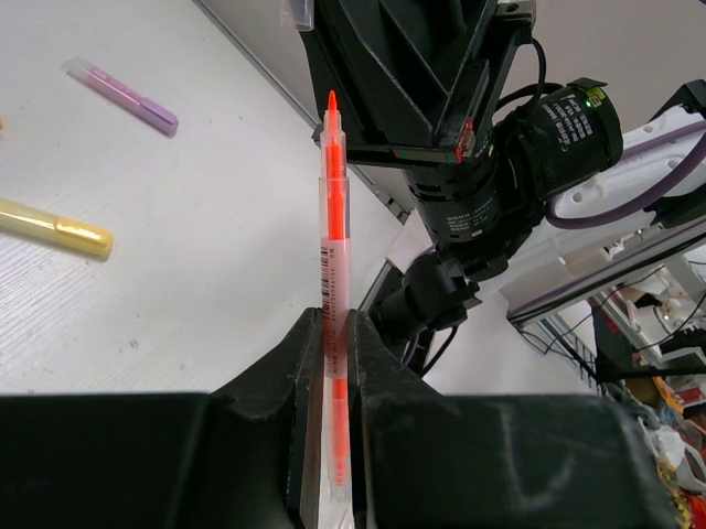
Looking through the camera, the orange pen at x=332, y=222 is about 13.4 centimetres away.
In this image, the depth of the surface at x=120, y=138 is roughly 45.9 centimetres.
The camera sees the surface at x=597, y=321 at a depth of 131.6 centimetres.
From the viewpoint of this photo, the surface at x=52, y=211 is 37.5 centimetres away.
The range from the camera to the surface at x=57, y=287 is 35.0 centimetres.
